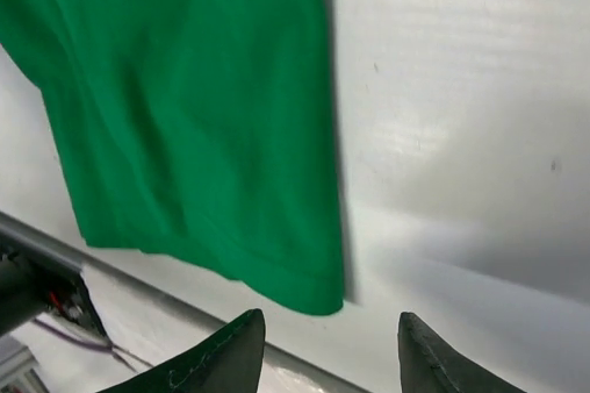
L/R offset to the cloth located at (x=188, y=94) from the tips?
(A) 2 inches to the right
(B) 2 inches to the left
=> (B) 2 inches to the left
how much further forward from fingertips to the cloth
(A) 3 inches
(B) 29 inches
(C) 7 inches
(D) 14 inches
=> (A) 3 inches
